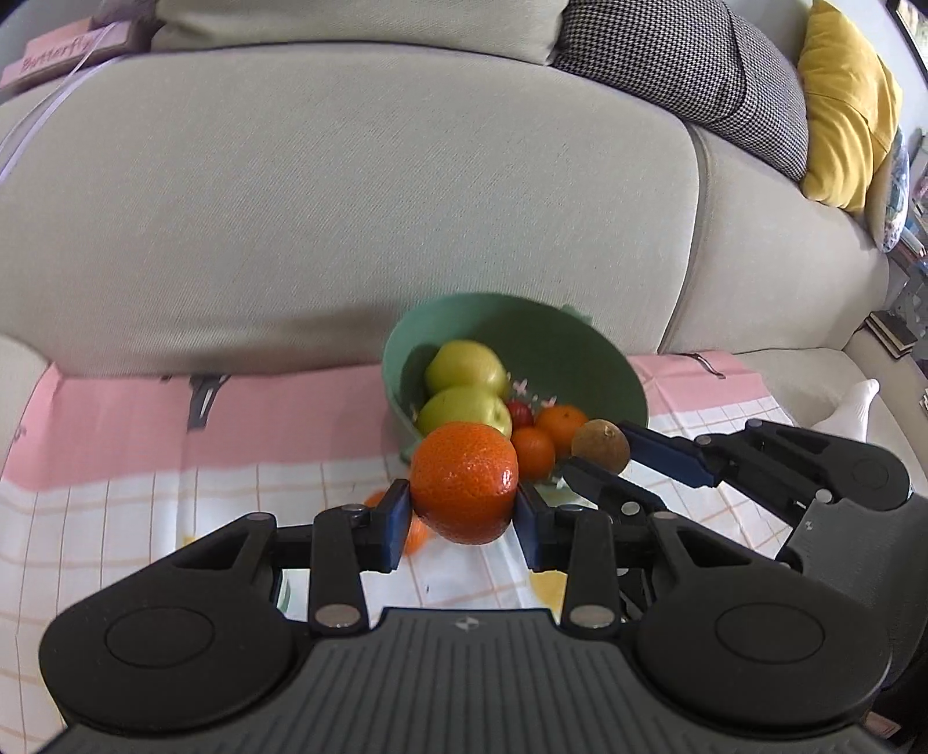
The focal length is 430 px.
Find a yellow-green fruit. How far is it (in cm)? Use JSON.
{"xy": [462, 362], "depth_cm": 32.7}
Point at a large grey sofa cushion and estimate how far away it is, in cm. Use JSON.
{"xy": [210, 228], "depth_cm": 29.2}
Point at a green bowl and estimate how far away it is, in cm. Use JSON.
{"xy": [543, 344], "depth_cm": 38.2}
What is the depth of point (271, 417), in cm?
32.3
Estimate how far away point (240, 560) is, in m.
0.073
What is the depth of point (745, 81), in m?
0.358
